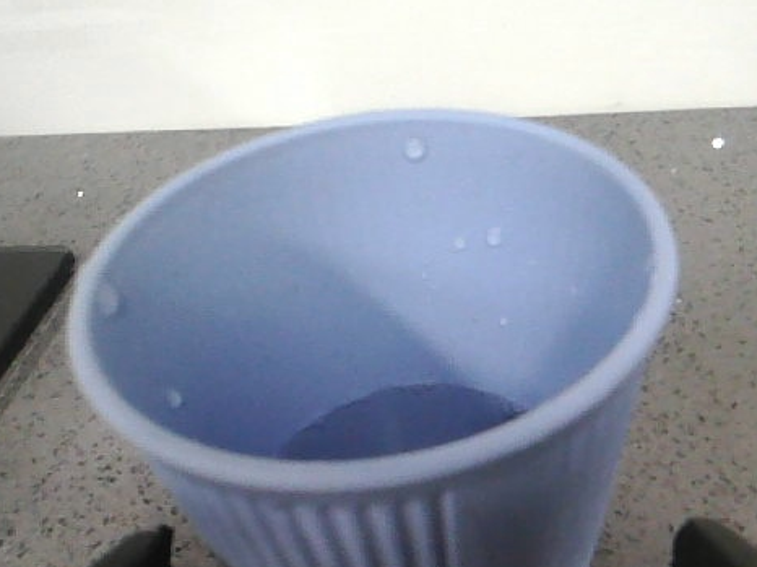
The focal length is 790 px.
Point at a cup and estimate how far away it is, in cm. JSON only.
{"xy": [416, 254], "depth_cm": 15.2}
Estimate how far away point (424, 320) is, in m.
0.161
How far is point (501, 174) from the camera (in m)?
0.137
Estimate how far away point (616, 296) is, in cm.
11.8
